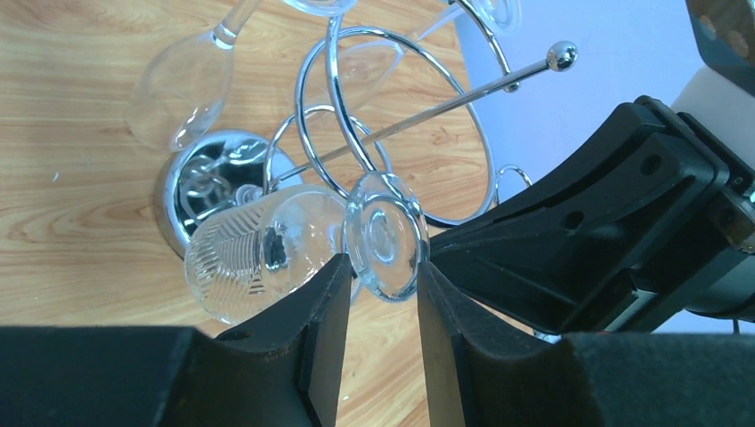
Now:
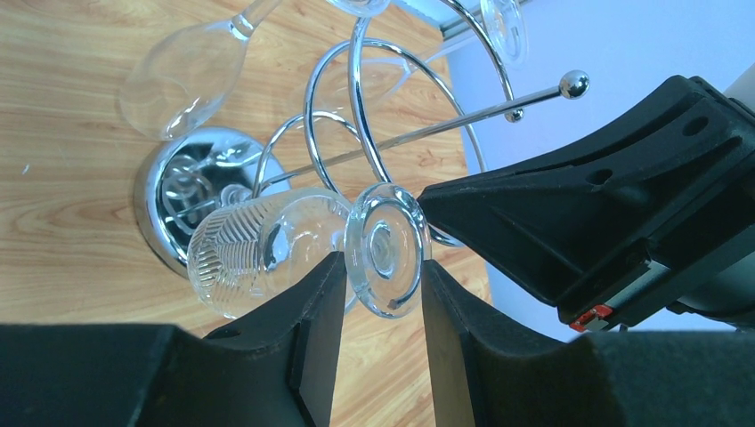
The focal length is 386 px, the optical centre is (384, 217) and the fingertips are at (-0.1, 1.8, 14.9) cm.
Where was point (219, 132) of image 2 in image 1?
[229, 130]
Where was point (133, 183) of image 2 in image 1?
[153, 183]
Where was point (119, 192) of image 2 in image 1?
[142, 192]
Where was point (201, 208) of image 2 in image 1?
[221, 207]
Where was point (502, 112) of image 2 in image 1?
[500, 88]
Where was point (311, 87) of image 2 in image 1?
[299, 86]
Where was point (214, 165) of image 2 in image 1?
[228, 163]
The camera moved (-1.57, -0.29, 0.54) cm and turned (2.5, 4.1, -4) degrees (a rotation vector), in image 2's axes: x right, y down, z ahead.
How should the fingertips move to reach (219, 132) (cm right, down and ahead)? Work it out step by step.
Match in image 1: (229, 130)
Lens distortion: small
Corrected for the turn = (229, 130) rotated by (-2.5, -4.1, 4) degrees = (204, 133)
Parallax in x = 204 - 219 = -15 px
Pixels from centre = 204 - 384 = -180 px
Depth = (focal length * move right - pixels from centre * move ahead) / parallax = (386 * (-1.57) - (-180) * 0.54) / (-15) = (-606.02 - (-97.2)) / (-15) = -508.82 / (-15) = 33.9 cm
Right of the camera = (x - centre x) * depth / focal length = (219 - 384) * 33.9 / 386 = -14.5 cm
Down from the camera = (y - centre y) * depth / focal length = (132 - 217) * 33.9 / 386 = -7.5 cm
Offset = (right, down, depth) - fingertips = (-14.5, -7.5, 33.9) - (-0.1, 1.8, 14.9) = (-14.4, -9.3, 19.0) cm
Between the fingers? no
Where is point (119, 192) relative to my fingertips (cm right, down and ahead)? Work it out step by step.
Match in image 1: (142, 192)
Lens distortion: small
Corrected for the turn = (142, 192) rotated by (-2.5, -4.1, 4) degrees = (104, 189)
Parallax in x = 104 - 119 = -15 px
Pixels from centre = 104 - 384 = -280 px
Depth = (focal length * move right - pixels from centre * move ahead) / parallax = (386 * (-1.57) - (-280) * 0.54) / (-15) = (-606.02 - (-151.2)) / (-15) = -454.82 / (-15) = 30.3 cm
Right of the camera ≈ -21.1 cm
Down from the camera ≈ -2.0 cm
Offset = (right, down, depth) - fingertips = (-21.1, -2.0, 30.3) - (-0.1, 1.8, 14.9) = (-21.0, -3.8, 15.4) cm
Between the fingers? no
